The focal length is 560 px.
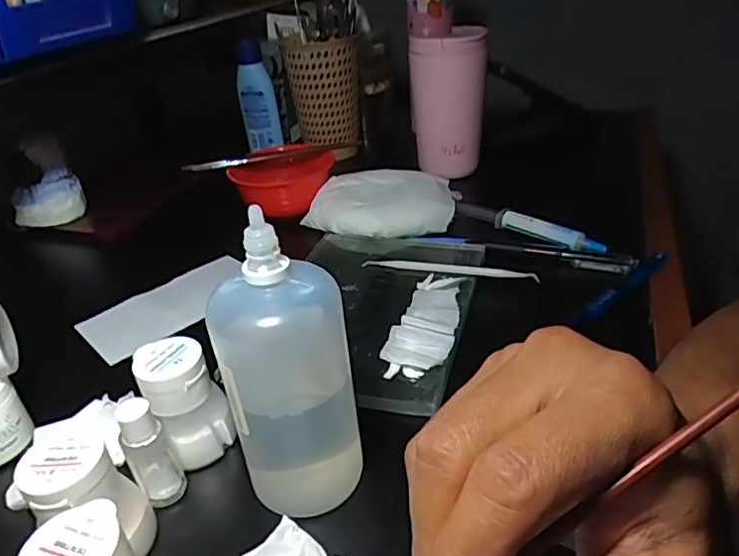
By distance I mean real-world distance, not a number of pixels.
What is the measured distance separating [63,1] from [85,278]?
31.5 cm

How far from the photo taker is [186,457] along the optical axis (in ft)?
1.01

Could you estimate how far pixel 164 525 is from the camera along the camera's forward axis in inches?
11.63

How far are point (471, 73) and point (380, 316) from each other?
0.921 ft

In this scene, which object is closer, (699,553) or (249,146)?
(699,553)

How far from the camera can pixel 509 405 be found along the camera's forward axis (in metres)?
0.16

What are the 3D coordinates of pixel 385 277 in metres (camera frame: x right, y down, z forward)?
(0.013, -0.001, 0.453)

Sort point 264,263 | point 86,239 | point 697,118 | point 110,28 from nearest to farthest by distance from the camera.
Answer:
1. point 264,263
2. point 110,28
3. point 86,239
4. point 697,118

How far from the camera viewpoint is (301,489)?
28.1 centimetres

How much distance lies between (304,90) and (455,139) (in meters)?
0.19

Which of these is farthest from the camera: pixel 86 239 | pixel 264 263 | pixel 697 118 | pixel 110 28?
pixel 697 118

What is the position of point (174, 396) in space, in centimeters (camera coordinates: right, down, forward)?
(-10.3, 6.3, 29.8)

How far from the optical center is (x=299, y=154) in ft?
1.94

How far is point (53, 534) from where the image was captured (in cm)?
21.5

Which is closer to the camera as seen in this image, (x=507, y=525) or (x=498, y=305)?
(x=507, y=525)

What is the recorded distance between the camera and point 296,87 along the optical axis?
66.0cm

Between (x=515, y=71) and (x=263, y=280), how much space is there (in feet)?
1.65

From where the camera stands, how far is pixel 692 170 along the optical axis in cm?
96.0

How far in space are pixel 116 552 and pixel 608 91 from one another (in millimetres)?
729

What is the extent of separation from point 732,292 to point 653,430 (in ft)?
3.17

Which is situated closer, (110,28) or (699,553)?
(699,553)

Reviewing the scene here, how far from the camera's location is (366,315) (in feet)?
1.34

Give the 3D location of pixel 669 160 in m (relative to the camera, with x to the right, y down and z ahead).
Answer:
(0.491, -0.193, 0.926)
